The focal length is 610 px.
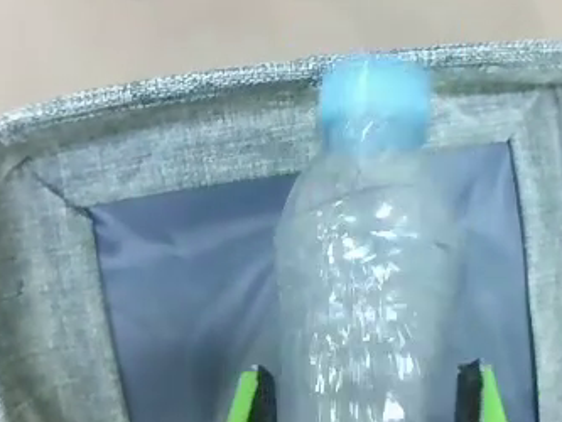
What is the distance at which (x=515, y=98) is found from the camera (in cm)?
28.3

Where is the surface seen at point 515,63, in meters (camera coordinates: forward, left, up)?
(0.224, -0.091, 0.059)

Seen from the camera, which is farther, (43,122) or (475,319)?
(475,319)

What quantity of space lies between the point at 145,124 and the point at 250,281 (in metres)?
0.088

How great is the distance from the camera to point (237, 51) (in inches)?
11.58

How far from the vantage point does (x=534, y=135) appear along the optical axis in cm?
29.2

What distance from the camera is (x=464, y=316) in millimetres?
298

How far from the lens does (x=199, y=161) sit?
0.921 feet

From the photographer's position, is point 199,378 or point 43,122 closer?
point 43,122

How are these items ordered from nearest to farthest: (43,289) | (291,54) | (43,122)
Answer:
(43,122), (43,289), (291,54)

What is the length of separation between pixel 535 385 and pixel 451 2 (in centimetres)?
21.0

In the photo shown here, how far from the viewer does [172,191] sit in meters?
0.284

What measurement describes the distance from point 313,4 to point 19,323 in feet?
0.676

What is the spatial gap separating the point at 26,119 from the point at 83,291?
0.104 metres

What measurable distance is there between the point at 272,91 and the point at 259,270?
0.303ft

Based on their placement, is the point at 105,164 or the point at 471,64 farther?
the point at 105,164

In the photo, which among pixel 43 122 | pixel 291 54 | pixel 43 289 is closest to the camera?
pixel 43 122

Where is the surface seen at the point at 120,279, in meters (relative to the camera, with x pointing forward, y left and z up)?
(0.283, 0.076, -0.032)

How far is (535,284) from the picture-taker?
296mm

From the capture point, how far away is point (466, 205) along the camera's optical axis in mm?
294

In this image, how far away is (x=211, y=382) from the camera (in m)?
0.288

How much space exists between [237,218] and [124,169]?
2.27 inches

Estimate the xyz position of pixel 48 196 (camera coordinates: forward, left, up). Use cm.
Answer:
(26.7, 10.7, 0.7)
